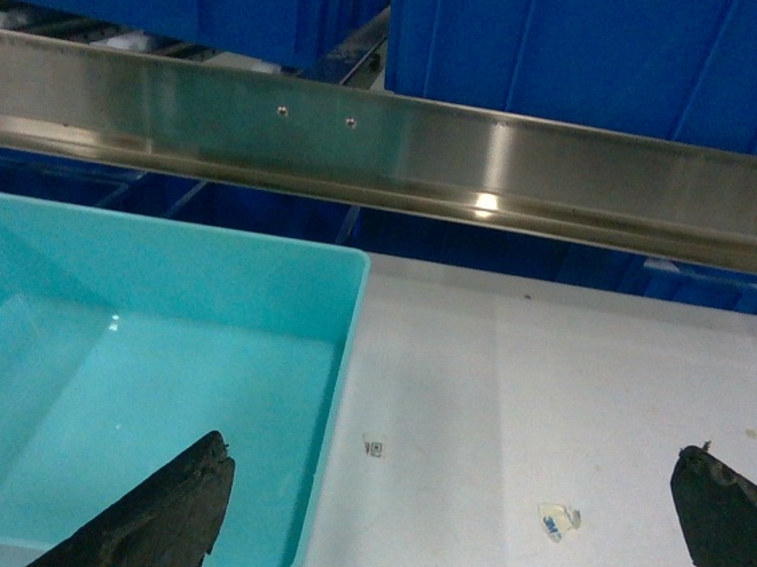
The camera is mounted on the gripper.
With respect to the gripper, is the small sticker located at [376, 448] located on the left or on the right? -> Left.
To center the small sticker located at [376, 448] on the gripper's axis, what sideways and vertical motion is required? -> Left: 1.3 in and down: 8.2 in.
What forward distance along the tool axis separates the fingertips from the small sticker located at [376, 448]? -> 8.8 in.
